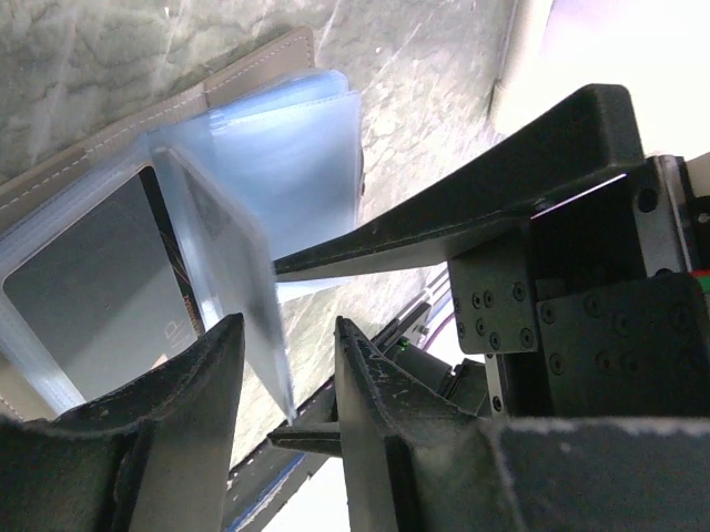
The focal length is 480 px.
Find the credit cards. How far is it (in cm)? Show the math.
Position in the image: (94, 300)
Opposite edges: (44, 344), (168, 256)
Size in pixels = sqrt((168 - 44)^2 + (344 - 256)^2) = 152 px
True size: about 4.9 cm
Distance from the camera = focal length * true size / size in pixels = 480 * 4.9 / 152 = 15.5 cm
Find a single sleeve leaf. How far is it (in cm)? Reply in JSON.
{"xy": [221, 237], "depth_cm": 15.7}
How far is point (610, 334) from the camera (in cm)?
12.0
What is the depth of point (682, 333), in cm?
10.2
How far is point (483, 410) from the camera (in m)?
0.42
